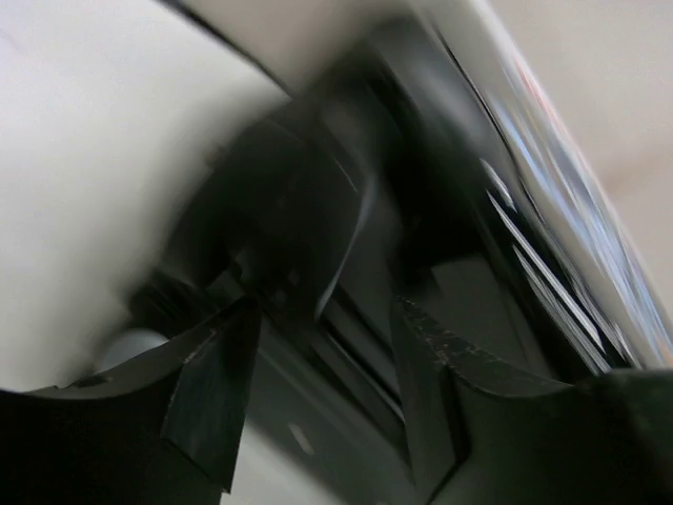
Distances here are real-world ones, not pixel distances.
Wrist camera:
The Euclidean distance from point [86, 181] to point [192, 39] measures 9 inches.
From point [569, 71] to point [591, 105] it is 4 inches.
The distance from the camera to point [591, 105] is 24 inches.
The picture puts point [569, 71] at a depth of 22 inches.
Point [34, 383] lies at a distance from point [585, 147] of about 32 inches.
The depth of point [86, 181] is 11 inches.
From the viewpoint of this photo, point [192, 39] is 17 inches away.
